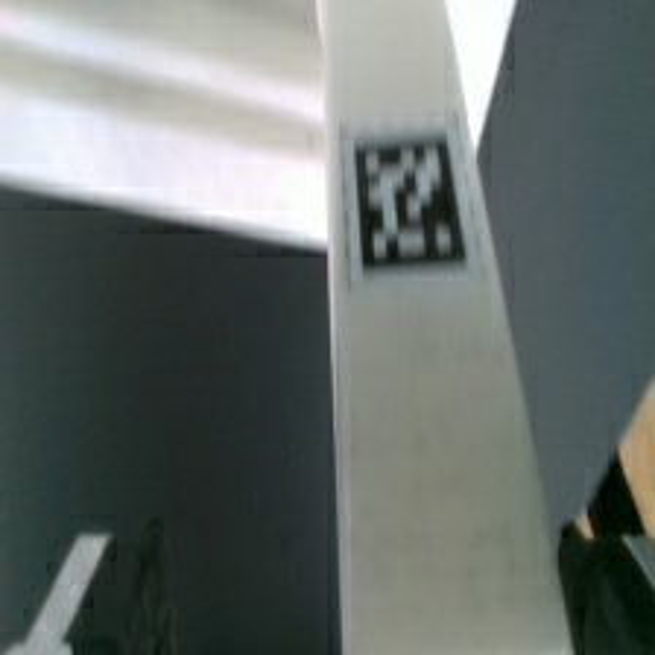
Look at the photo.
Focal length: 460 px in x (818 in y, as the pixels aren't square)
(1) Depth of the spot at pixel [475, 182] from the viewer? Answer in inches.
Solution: Roughly 3.7 inches.
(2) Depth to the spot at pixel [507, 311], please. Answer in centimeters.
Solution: Its depth is about 24.0 centimeters.
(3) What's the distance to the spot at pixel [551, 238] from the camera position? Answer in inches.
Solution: Roughly 8.8 inches from the viewpoint.
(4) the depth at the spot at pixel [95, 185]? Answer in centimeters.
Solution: It's 16.2 centimeters away.
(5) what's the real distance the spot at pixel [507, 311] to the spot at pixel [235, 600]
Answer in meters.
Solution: ~0.223 meters
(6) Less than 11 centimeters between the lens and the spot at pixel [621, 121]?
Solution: No.
